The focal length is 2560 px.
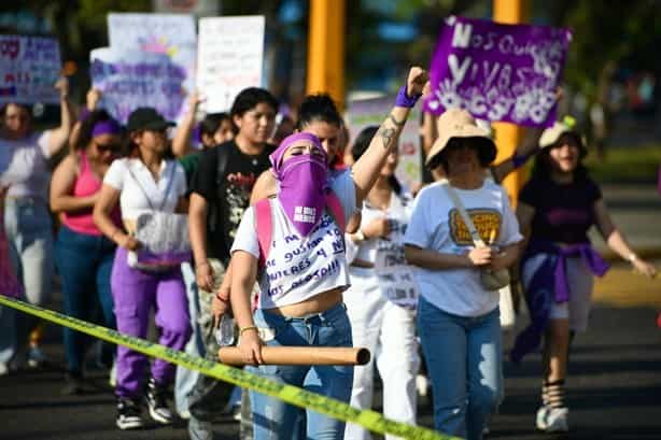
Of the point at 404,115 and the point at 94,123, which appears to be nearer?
the point at 404,115

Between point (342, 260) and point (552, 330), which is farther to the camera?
point (552, 330)

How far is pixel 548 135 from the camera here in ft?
49.1

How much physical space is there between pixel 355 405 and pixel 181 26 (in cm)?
694

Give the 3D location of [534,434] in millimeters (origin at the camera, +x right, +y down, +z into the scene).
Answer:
(1151, 1209, 14471)

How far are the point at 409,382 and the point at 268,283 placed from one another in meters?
3.38

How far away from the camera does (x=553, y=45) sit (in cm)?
1719

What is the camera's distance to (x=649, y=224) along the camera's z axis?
34635 millimetres

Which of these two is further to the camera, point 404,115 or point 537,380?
point 537,380

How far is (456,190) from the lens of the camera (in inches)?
476

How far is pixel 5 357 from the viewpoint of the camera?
17.2m

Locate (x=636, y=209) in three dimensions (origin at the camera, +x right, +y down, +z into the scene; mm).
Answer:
(4669, -164, 39094)

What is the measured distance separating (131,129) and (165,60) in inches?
170

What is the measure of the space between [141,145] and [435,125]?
76.8 inches

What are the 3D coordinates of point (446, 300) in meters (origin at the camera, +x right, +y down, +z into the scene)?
(0.54, 0.37, 11.91)

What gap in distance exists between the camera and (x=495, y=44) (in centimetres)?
1690

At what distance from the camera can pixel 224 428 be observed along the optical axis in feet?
48.4

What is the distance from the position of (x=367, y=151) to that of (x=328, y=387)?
111cm

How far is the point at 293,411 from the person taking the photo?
991 centimetres

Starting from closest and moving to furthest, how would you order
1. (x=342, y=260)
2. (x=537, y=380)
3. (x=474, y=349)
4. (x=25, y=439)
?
(x=342, y=260) < (x=474, y=349) < (x=25, y=439) < (x=537, y=380)

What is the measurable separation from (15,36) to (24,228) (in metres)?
2.05

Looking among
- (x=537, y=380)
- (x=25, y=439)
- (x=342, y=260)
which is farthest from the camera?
(x=537, y=380)

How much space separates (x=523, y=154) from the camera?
14.5 metres
